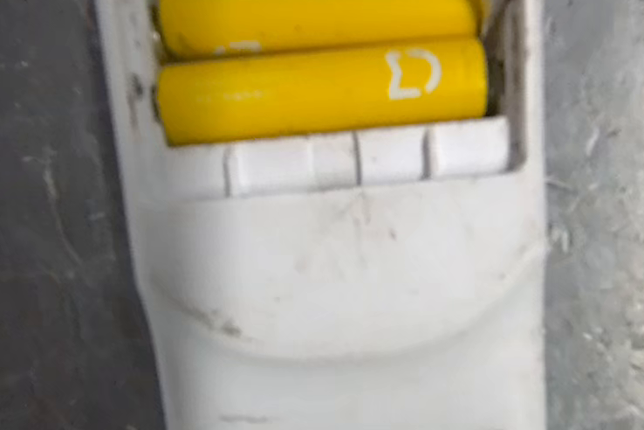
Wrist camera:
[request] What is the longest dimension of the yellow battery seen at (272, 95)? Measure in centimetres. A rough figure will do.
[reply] I'd guess 4 centimetres.
